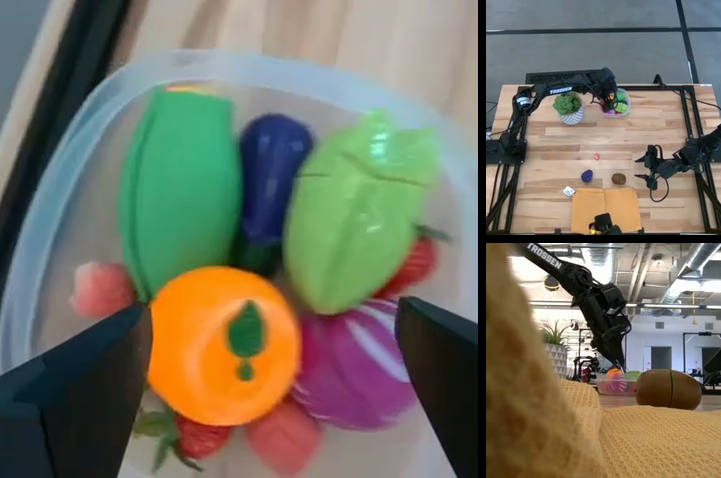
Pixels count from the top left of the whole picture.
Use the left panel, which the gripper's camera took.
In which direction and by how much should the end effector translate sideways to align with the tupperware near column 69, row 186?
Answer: 3.2 inches to the left.
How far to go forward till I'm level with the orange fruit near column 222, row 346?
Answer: Roughly 0.4 inches.
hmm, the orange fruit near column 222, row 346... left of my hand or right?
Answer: Left.
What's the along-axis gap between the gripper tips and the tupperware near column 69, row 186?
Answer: Roughly 3.5 inches.
